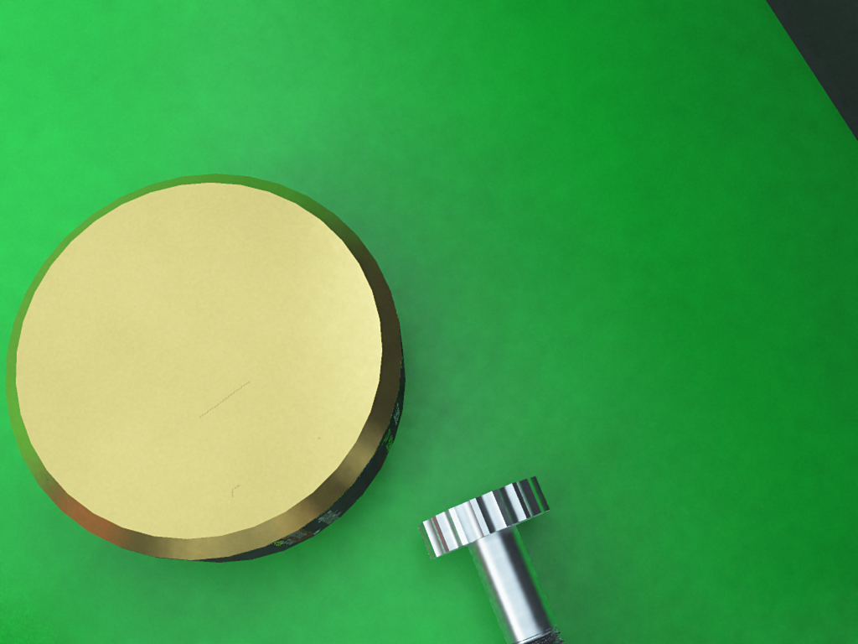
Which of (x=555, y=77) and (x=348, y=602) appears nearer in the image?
(x=348, y=602)

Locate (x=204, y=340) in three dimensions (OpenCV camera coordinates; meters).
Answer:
(-0.048, 0.004, 0.194)

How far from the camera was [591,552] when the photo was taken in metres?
0.22

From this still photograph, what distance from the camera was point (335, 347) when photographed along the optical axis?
7.60 inches

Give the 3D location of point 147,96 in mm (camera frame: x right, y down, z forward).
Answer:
(-76, -61, 248)

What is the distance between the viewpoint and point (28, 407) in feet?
0.62

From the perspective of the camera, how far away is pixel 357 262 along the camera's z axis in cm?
19.8

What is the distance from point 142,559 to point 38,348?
0.06 metres

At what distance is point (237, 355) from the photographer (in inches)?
7.59

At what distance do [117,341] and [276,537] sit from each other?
0.174ft

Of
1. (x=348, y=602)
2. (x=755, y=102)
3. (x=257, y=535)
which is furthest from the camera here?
(x=755, y=102)

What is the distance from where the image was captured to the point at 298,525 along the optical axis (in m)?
0.19

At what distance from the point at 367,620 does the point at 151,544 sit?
0.06 meters

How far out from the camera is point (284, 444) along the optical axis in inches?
7.39

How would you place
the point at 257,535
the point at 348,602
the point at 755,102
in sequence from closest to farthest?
the point at 257,535, the point at 348,602, the point at 755,102

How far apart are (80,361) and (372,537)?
0.08 metres

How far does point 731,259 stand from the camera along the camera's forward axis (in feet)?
0.77

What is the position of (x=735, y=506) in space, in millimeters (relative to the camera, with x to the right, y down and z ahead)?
(73, 44, 219)

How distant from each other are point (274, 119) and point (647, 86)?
0.10 meters

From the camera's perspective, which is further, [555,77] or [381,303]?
[555,77]

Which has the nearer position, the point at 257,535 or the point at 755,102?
the point at 257,535

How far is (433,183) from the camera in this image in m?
0.24

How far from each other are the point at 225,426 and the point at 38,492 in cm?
6.3
